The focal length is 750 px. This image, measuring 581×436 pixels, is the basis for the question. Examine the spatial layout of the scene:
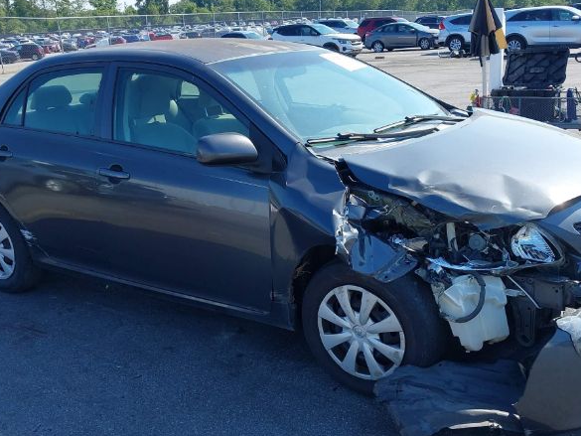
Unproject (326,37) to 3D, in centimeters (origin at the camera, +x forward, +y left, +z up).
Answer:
(3225, -154, 775)

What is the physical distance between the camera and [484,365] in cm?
365

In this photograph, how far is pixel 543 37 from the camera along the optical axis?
29.1 meters

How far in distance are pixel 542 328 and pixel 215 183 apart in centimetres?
194

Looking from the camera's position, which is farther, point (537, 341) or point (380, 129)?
point (380, 129)

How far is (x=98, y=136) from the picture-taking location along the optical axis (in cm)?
492

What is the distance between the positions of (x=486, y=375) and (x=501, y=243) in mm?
646

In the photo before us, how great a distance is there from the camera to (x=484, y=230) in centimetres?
352

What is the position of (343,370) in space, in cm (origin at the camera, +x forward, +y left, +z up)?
(398, -28, -82)

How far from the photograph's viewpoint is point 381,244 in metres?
3.69

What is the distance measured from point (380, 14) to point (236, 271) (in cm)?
6181

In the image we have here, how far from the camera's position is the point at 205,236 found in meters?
4.34

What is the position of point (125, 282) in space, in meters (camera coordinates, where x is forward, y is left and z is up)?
(4.91, 1.07, -0.42)

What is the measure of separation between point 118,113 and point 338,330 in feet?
6.75

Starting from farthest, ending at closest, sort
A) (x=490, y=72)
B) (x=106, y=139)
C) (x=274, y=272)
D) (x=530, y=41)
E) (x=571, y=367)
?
(x=530, y=41)
(x=490, y=72)
(x=106, y=139)
(x=274, y=272)
(x=571, y=367)

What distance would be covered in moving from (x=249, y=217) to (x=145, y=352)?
123 centimetres

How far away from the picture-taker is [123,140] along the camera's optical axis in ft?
15.8

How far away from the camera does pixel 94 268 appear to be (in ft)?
16.7

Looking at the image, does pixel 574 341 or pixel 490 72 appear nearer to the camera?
pixel 574 341

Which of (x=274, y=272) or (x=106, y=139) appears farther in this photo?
(x=106, y=139)

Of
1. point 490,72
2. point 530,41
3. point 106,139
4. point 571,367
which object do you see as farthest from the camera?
point 530,41

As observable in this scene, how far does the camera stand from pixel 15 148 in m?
5.41

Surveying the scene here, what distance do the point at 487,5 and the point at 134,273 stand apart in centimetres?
622
